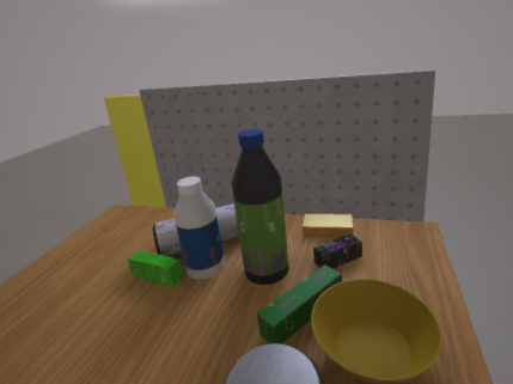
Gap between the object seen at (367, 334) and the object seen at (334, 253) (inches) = 2.7 inches
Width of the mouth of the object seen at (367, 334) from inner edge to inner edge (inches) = 4.4 inches
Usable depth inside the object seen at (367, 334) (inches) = 1.3 inches
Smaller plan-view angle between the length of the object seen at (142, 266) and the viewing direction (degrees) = 62 degrees
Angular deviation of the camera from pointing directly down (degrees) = 65 degrees
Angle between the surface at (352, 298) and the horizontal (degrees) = 56 degrees
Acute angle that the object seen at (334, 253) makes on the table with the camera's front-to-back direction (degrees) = 70 degrees
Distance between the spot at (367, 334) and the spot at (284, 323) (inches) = 3.4 inches
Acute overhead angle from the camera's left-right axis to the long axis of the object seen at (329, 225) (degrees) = 13 degrees
